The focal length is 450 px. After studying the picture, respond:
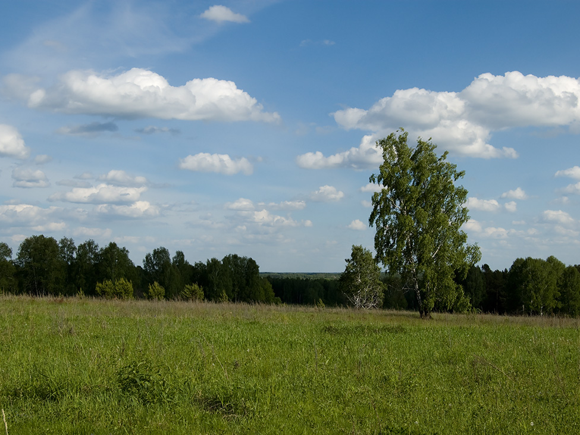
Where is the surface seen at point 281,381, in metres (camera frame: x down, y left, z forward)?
(2.75, 0.14, 7.64)

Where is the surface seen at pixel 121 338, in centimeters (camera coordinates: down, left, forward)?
(282, 392, 1063)

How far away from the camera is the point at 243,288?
249 feet

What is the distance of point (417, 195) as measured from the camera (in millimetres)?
25128

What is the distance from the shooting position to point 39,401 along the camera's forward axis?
6.60 metres

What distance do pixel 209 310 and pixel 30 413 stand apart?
1222cm

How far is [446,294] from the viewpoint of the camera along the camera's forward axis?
81.5 feet

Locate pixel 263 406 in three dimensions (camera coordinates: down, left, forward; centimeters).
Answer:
(263, 36, 633)

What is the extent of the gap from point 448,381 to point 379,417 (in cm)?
275

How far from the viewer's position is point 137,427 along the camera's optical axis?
5627mm

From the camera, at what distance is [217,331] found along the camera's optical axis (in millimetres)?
12302

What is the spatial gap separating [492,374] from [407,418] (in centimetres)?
342

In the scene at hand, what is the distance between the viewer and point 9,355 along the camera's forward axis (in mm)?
8862

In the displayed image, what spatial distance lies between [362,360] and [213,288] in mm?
64271

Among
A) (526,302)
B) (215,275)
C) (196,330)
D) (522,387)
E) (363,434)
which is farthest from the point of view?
(215,275)

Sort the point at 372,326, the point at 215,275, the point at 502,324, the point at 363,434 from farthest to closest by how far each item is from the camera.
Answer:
the point at 215,275 > the point at 502,324 > the point at 372,326 > the point at 363,434

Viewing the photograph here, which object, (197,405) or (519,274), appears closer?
(197,405)

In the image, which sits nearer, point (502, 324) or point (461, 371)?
point (461, 371)

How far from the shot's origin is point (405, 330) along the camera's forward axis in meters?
14.3

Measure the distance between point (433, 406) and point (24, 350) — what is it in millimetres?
7904

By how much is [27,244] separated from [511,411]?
6320 centimetres

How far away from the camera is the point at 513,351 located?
11044 mm

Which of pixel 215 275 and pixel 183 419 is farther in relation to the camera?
pixel 215 275
